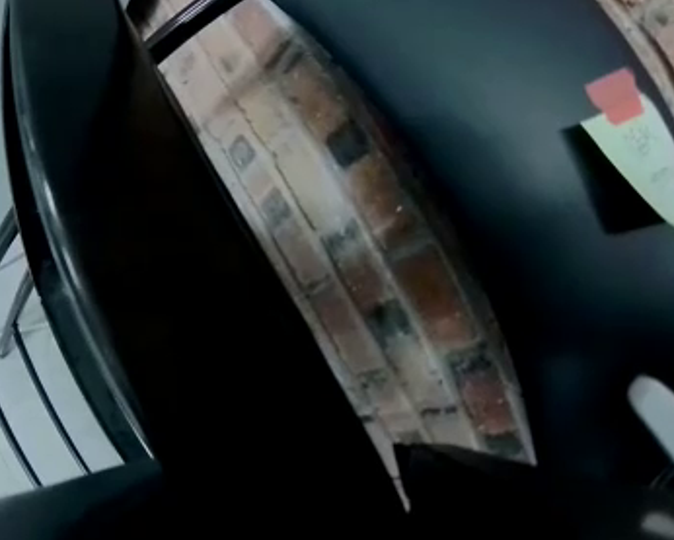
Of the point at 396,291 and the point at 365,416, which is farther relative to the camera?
the point at 365,416

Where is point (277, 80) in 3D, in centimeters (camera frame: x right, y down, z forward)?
(-5.7, -19.5, 27.6)

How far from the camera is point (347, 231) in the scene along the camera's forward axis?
284 mm

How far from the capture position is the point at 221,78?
0.313 meters

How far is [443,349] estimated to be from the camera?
0.861 ft

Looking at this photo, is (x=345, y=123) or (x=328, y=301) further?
(x=328, y=301)

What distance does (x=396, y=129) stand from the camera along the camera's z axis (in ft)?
0.783

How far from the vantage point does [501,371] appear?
0.782 ft

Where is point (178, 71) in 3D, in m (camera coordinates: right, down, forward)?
(-0.217, -0.290, 0.350)

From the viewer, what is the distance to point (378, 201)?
26.0 cm

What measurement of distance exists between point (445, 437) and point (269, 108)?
39.9 centimetres

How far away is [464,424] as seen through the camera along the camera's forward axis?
0.268 metres

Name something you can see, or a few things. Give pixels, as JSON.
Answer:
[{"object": "backrest", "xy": [497, 137]}]

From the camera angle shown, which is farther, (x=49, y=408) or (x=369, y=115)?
(x=49, y=408)

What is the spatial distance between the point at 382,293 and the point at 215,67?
33.4 cm

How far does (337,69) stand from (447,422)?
361 mm

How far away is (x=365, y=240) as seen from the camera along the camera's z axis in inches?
10.91

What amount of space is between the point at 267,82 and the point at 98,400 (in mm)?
400
